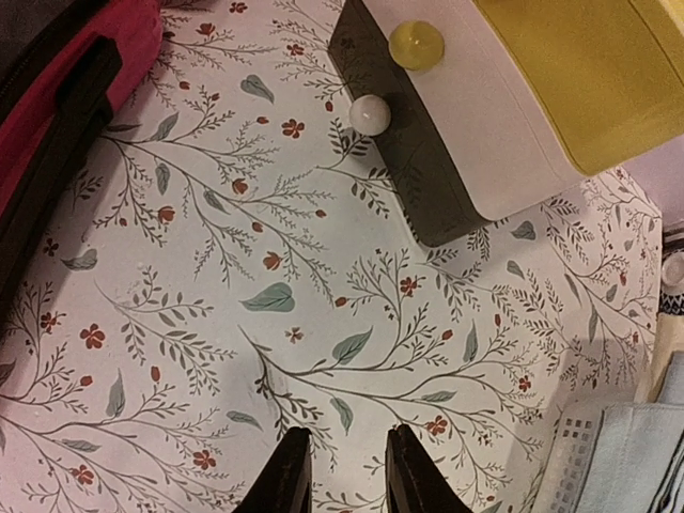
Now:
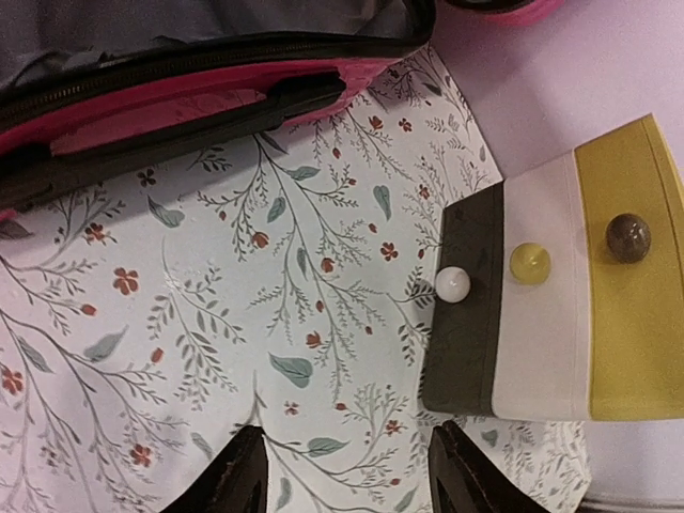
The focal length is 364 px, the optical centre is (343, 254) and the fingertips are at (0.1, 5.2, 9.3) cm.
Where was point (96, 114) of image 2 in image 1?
out of view
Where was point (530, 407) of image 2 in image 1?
[515, 198]
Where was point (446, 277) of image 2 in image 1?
[356, 113]
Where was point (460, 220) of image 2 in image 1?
[353, 48]
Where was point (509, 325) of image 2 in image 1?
[443, 121]
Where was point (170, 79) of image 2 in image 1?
out of view
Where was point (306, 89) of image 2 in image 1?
[80, 77]
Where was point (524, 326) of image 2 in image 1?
[456, 112]
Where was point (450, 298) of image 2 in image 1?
[374, 131]
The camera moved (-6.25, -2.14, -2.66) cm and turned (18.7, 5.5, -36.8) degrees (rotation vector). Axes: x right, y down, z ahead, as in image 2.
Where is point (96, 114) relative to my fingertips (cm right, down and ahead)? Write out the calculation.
Match in image 1: out of view, so can't triangulate
Depth by eye ≈ 11.7 cm
Right of the camera ≈ -10.0 cm
Down from the camera ≈ -5.7 cm
Offset = (right, down, depth) − fingertips = (-10.0, -5.7, 11.7) − (0.1, 5.2, 9.3) = (-10.1, -10.9, 2.4) cm
Would the fingertips close on that exact spot? no
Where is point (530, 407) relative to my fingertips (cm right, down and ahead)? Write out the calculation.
Match in image 1: (515, 198)
Lens distortion: too large to triangulate
Depth by eye ≈ 19.2 cm
Right of the camera ≈ 11.6 cm
Down from the camera ≈ 9.5 cm
Offset = (right, down, depth) − fingertips = (11.6, 9.5, 19.2) − (0.1, 5.2, 9.3) = (11.5, 4.3, 9.9) cm
Would the fingertips close on that exact spot? no
